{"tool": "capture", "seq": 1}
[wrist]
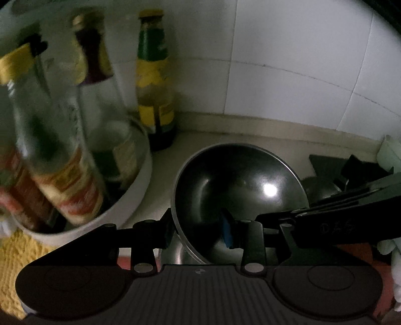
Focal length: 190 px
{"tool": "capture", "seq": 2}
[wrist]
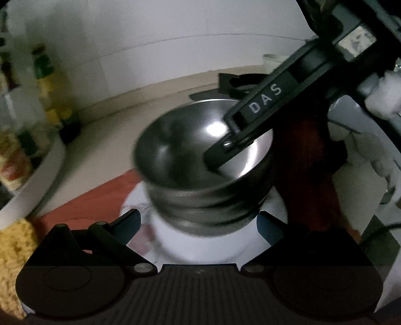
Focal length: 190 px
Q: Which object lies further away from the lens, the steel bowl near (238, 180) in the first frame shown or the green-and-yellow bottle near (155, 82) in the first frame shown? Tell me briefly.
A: The green-and-yellow bottle, by depth.
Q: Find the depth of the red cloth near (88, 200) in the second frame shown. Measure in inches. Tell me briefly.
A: Roughly 9.9 inches.
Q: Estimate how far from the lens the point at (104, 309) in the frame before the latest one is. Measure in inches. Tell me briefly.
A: The depth is 1.5 inches.
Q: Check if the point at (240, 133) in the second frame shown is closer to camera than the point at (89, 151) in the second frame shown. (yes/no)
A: yes
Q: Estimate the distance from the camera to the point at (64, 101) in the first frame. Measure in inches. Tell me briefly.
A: It's about 5.4 inches away.
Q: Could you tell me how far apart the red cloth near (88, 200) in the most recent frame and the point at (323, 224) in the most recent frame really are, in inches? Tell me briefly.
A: Looks like 12.9 inches.
